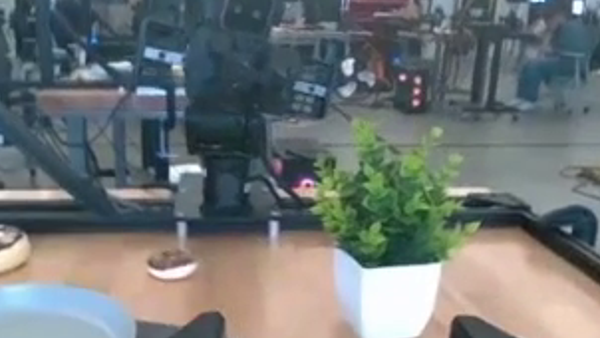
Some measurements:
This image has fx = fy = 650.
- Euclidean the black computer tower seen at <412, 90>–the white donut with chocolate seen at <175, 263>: 352.6 cm
